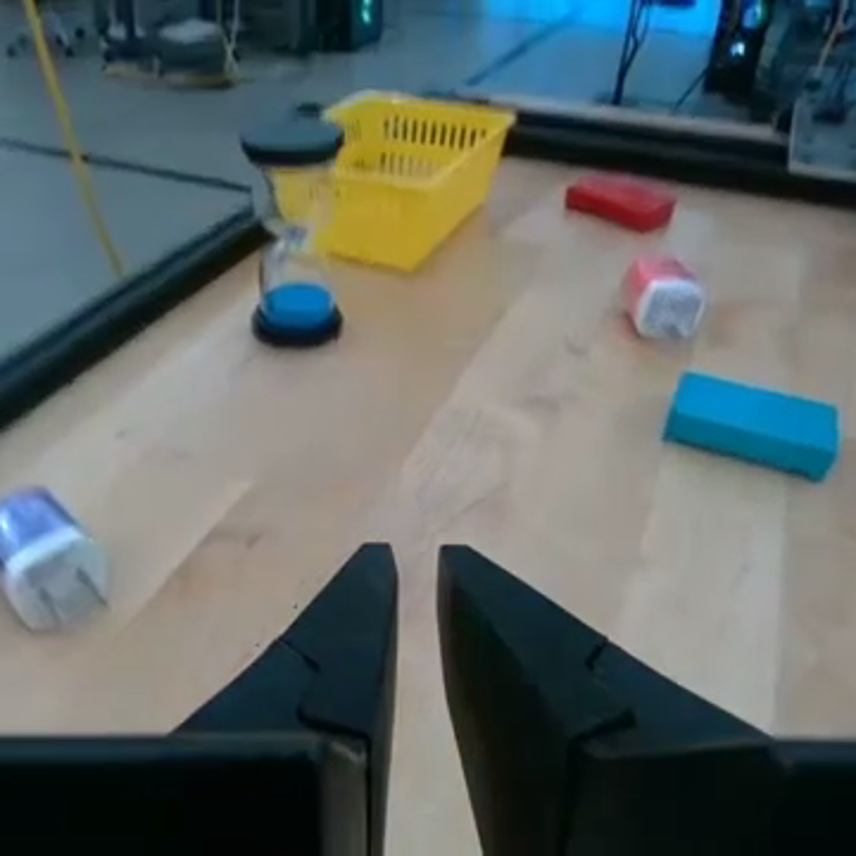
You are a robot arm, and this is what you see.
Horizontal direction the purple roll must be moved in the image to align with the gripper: right.
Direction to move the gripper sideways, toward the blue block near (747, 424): right.
